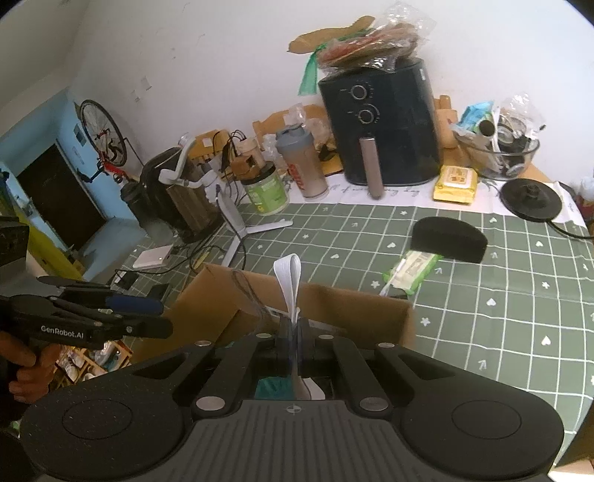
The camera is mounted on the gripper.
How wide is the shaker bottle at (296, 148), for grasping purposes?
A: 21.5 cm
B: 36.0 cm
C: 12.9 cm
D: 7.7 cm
D
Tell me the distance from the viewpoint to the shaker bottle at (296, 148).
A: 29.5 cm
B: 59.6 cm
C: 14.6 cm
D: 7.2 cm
B
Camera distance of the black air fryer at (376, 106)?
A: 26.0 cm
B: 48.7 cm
B
